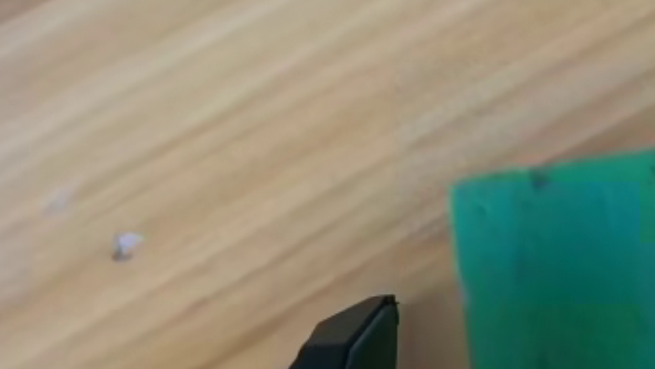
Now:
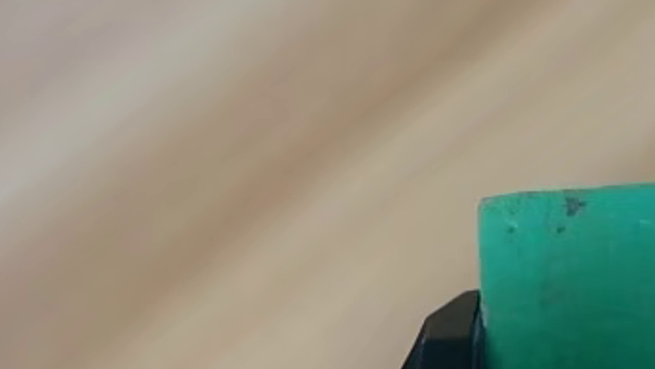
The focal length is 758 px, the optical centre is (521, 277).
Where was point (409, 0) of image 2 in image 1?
out of view
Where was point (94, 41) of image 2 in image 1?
out of view
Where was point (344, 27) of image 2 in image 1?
out of view
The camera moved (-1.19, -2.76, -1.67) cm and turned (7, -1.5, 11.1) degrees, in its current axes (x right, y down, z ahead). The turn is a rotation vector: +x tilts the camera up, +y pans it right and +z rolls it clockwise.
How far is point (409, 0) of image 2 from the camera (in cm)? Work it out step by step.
Match in image 1: out of view, so can't triangulate
Estimated depth ≈ 22.8 cm
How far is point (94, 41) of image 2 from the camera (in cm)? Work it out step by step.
Match in image 1: out of view, so can't triangulate
Estimated depth ≈ 24.1 cm
